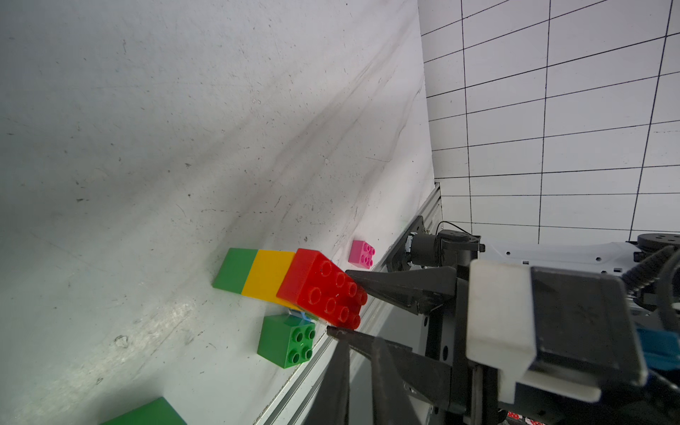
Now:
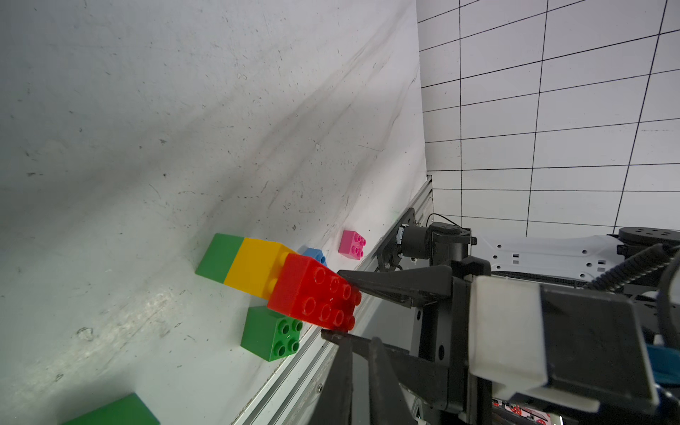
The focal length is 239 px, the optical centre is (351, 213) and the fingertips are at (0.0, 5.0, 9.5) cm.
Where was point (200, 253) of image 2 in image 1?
[218, 267]
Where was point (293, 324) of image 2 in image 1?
[306, 332]
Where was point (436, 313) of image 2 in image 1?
[442, 319]
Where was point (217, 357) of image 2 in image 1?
[236, 364]
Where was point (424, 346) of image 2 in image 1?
[430, 353]
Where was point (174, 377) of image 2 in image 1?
[197, 382]
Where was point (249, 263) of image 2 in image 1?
[264, 272]
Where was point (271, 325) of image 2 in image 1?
[286, 333]
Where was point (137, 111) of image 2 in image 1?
[166, 139]
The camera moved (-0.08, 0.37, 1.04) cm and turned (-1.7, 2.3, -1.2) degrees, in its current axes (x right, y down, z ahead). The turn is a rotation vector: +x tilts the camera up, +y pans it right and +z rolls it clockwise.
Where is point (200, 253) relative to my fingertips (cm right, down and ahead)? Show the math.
In image 1: (218, 267)
Lens distortion: small
With the camera's turn undone = (218, 267) rotated by (1.7, -2.3, 1.2) degrees = (205, 258)
Shift in x = 205 - 200 = 5 px, too small to triangulate
Depth ≈ 17.9 cm
Right of the camera ≈ -11.4 cm
Down from the camera ≈ 2.8 cm
Offset = (right, down, depth) - fingertips = (-11.4, 2.8, 17.9) - (0.0, 5.0, 9.5) = (-11.4, -2.2, 8.4) cm
Would closing now pinch that exact spot? no
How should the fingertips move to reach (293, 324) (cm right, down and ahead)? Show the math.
In image 1: (306, 332)
Lens distortion: small
With the camera's turn undone = (306, 332) rotated by (1.7, -2.3, 1.2) degrees = (294, 323)
Shift in x = 294 - 293 = 1 px, too small to triangulate
Depth ≈ 21.1 cm
Right of the camera ≈ -5.2 cm
Down from the camera ≈ 9.2 cm
Offset = (right, down, depth) - fingertips = (-5.2, 9.2, 21.1) - (0.0, 5.0, 9.5) = (-5.2, 4.2, 11.6) cm
Would closing now pinch that exact spot? no
